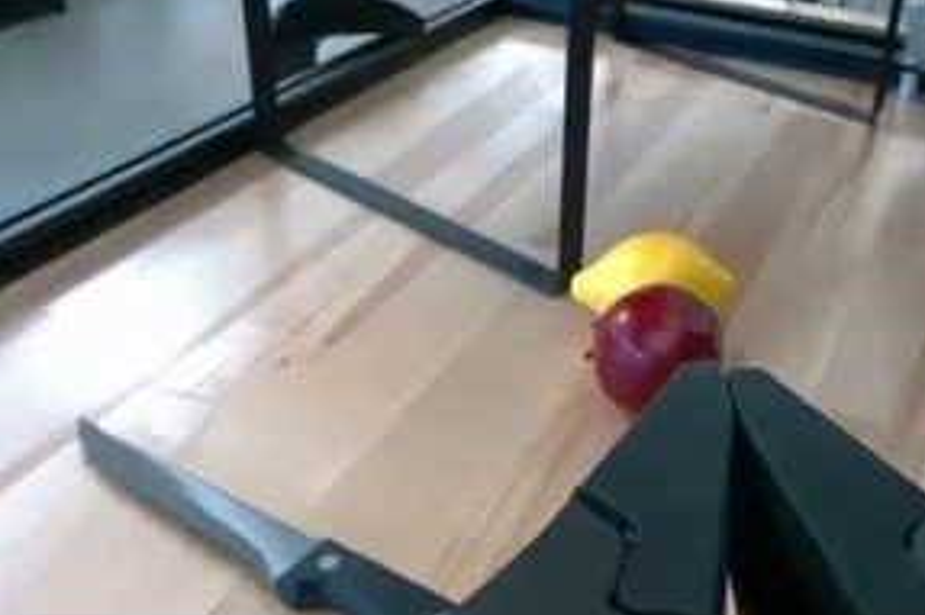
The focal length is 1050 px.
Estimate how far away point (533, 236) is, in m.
0.505
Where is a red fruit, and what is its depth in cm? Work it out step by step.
Pixel: (655, 333)
Opposite edges: (598, 376), (705, 304)
Apparent size = √((705 - 598)² + (376 - 304)²) = 129 px
Actual size ≈ 4.7 cm
Depth = focal length · actual size / apparent size = 1050 · 4.7 / 129 = 38.3 cm
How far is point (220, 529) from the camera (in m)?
0.310
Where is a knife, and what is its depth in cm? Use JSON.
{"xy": [311, 568], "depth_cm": 29.3}
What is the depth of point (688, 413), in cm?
9.1
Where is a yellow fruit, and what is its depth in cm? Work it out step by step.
Pixel: (655, 259)
Opposite edges: (574, 276), (722, 268)
Apparent size = √((722 - 574)² + (276 - 268)²) = 148 px
Actual size ≈ 6.1 cm
Depth = focal length · actual size / apparent size = 1050 · 6.1 / 148 = 43.3 cm
